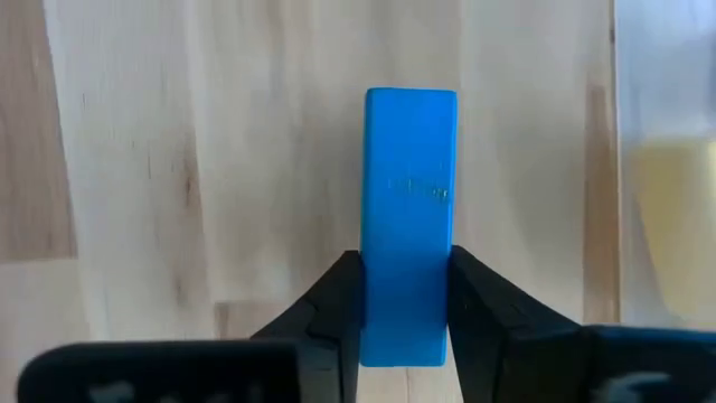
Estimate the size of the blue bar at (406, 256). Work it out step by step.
Real size ~ 7.0 cm
Opposite edges: (403, 365), (411, 89)
Apparent size = sqrt((411 - 403)**2 + (365 - 89)**2) = 276 px
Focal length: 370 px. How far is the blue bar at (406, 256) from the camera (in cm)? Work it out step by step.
Depth = focal length * real size / apparent size = 370 * 7.0 / 276 = 9.4 cm
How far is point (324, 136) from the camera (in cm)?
12.7
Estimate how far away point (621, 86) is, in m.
0.130
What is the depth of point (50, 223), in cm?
12.6
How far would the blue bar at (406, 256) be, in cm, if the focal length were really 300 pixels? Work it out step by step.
Depth = focal length * real size / apparent size = 300 * 7.0 / 276 = 7.6 cm
